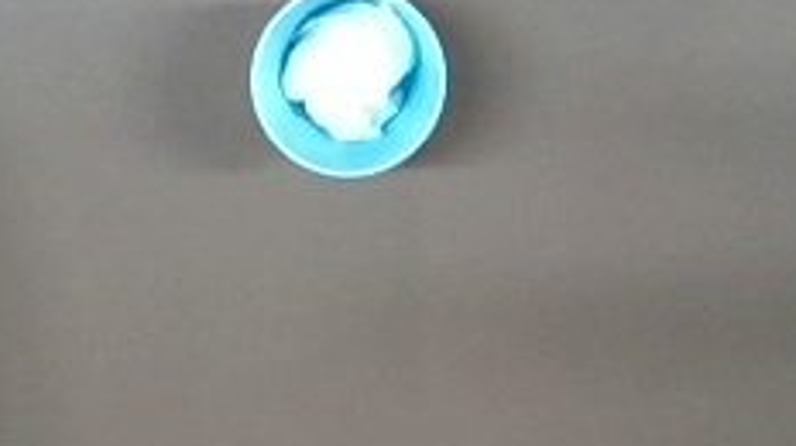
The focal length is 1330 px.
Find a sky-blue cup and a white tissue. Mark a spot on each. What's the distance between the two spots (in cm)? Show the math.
Sky-blue cup: pixel (296, 135), depth ≈ 55.5 cm
White tissue: pixel (348, 60), depth ≈ 56.6 cm
Gap across the image ≈ 3.9 cm
Depth gap = 56.6 - 55.5 = 1.1 cm
Straight-line distance = sqrt(gap across the image^2 + depth gap^2) = sqrt(3.9^2 + 1.1^2) = 4.1 cm
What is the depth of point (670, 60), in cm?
59.4
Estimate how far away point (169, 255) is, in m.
0.624
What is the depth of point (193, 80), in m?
0.609
